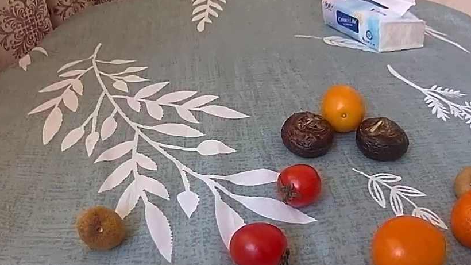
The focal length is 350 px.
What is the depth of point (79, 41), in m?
0.47
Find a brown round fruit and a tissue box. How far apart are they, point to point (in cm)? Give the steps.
Brown round fruit: at (100, 229), depth: about 18.7 cm
Tissue box: at (355, 15), depth: about 38.9 cm
Difference in the image plane: about 34.1 cm
Depth difference = 38.9 - 18.7 = 20.2 cm
Straight-line distance = sqrt(difference in the image plane^2 + depth difference^2) = sqrt(34.1^2 + 20.2^2) = 39.6 cm
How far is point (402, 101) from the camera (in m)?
0.30
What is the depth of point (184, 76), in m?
0.35
